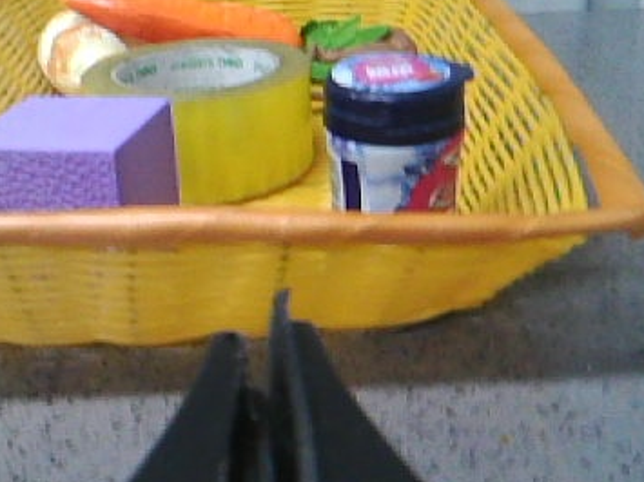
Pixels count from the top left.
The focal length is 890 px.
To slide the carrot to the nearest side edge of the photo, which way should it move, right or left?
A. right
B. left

B. left

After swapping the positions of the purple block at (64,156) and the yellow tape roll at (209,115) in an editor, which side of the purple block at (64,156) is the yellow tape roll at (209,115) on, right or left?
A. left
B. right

A. left

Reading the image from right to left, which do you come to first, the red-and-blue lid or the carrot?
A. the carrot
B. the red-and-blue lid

B. the red-and-blue lid

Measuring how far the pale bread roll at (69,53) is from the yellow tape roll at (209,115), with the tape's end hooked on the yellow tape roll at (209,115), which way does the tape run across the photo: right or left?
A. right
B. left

B. left

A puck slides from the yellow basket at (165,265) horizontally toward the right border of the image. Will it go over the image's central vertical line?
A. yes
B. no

A. yes

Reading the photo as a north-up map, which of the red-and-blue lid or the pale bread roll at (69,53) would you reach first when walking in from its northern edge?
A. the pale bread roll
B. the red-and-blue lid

A. the pale bread roll

